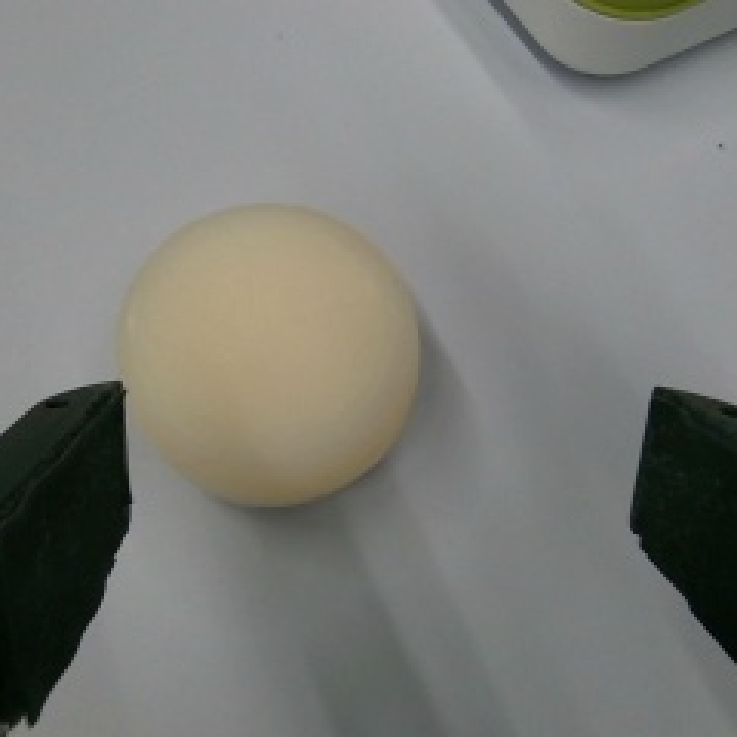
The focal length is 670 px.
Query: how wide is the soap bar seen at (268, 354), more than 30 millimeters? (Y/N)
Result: Y
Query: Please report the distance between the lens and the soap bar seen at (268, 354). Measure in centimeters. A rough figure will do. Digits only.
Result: 13
